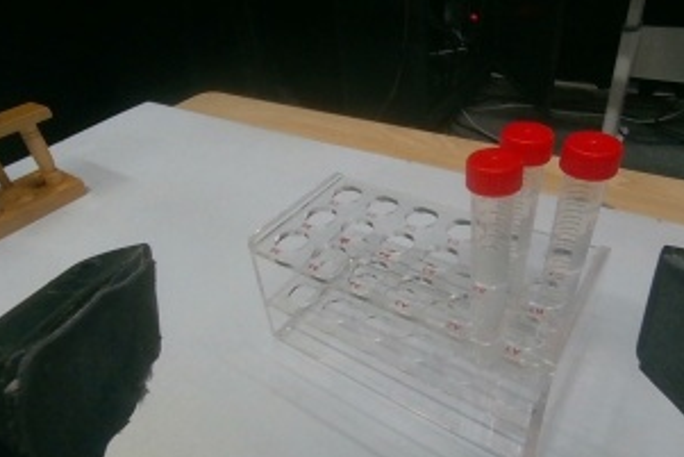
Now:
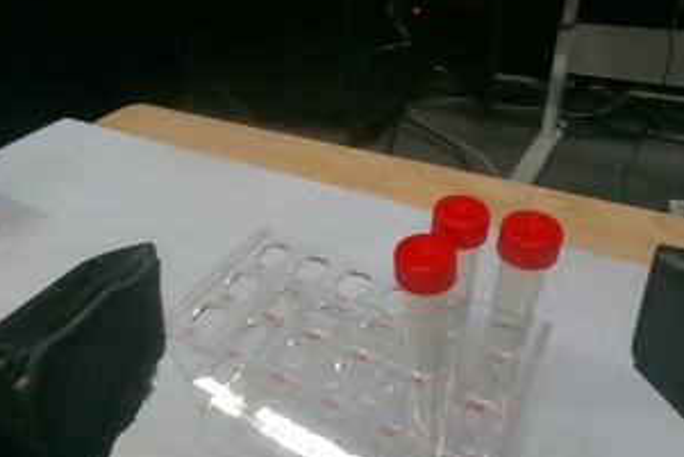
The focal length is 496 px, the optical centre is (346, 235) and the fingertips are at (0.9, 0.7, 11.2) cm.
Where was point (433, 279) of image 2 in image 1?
[501, 182]
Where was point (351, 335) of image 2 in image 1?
[419, 255]
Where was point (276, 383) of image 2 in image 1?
[353, 288]
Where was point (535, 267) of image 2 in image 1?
[594, 178]
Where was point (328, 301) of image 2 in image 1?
[398, 229]
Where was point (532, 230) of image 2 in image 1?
[593, 145]
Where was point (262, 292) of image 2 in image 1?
[337, 223]
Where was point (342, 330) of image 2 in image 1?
[411, 252]
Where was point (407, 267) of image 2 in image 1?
[478, 169]
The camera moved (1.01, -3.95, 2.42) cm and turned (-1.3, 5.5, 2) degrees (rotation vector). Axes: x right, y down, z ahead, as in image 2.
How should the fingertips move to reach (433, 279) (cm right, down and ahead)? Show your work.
Same point in image 1: (501, 182)
Lens distortion: small
With the camera's turn undone = (501, 182) rotated by (1.3, -5.5, -2) degrees = (448, 168)
Parallax in y = 168 - 279 = -111 px
Pixels from centre = 168 - 235 = -67 px
Depth = (focal length × move down - pixels from centre × move ahead) / parallax = (496 × (-3.95) - (-67) × 2.42) / (-111) = (-1959.2 - (-162.14)) / (-111) = -1797.06 / (-111) = 16.2 cm
Right of the camera = (x - centre x) × depth / focal length = (433 - 346) × 16.2 / 496 = 2.8 cm
Down from the camera = (y - centre y) × depth / focal length = (279 - 235) × 16.2 / 496 = 1.4 cm
From the fingertips = (right, down, depth) - fingertips = (2.8, 1.4, 16.2) - (0.9, 0.7, 11.2) = (1.9, 0.7, 5.0) cm
Would closing now pinch that exact spot? no
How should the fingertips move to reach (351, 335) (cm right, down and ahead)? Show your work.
Same point in image 1: (419, 255)
Lens distortion: small
With the camera's turn undone = (419, 255) rotated by (1.3, -5.5, -2) degrees = (371, 242)
Parallax in y = 242 - 335 = -93 px
Pixels from centre = 242 - 235 = 7 px
Depth = (focal length × move down - pixels from centre × move ahead) / parallax = (496 × (-3.95) - 7 × 2.42) / (-93) = (-1959.2 - 16.94) / (-93) = -1976.14 / (-93) = 21.2 cm
Right of the camera = (x - centre x) × depth / focal length = (351 - 346) × 21.2 / 496 = 0.2 cm
Down from the camera = (y - centre y) × depth / focal length = (335 - 235) × 21.2 / 496 = 4.3 cm
From the fingertips = (right, down, depth) - fingertips = (0.2, 4.3, 21.2) - (0.9, 0.7, 11.2) = (-0.7, 3.6, 10.0) cm
Would closing now pinch that exact spot? no
